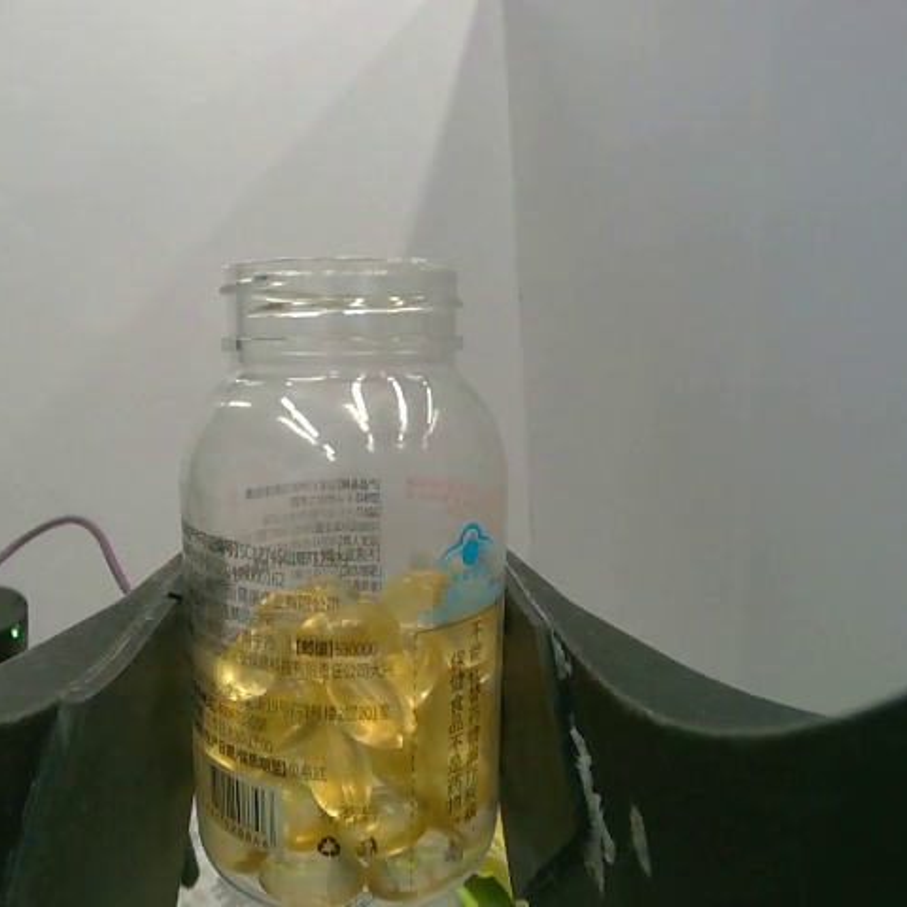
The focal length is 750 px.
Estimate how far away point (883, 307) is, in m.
0.491
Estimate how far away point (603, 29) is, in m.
0.614
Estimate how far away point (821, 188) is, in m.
0.501
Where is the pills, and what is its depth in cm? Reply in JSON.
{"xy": [329, 690], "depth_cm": 9.8}
